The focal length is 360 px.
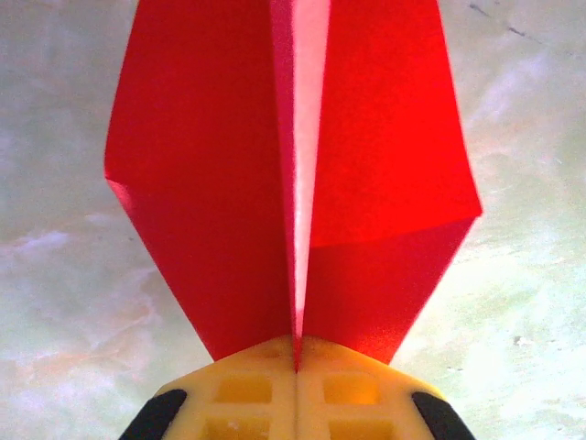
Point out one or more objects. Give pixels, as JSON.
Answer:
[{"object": "plane", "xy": [293, 183]}]

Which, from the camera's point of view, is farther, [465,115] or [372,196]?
[465,115]

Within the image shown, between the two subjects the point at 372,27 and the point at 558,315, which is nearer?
the point at 372,27

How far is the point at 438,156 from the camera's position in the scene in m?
0.070

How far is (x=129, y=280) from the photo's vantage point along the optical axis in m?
0.119

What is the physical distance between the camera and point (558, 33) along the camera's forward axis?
10.1 cm

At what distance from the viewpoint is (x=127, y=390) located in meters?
0.130

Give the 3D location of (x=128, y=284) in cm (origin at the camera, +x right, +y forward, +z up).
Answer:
(-5.5, 12.0, -2.2)

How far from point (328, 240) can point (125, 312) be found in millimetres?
87

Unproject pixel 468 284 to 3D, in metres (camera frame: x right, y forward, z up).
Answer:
(0.058, 0.119, -0.022)

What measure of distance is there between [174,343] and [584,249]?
141 mm

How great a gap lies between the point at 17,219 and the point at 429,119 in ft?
0.411

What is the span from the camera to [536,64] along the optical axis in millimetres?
103

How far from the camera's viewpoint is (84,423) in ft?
0.437

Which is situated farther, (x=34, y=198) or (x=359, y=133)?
(x=34, y=198)

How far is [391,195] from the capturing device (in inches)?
2.74

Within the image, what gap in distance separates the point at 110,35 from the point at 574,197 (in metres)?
0.149

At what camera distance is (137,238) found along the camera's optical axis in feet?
0.381
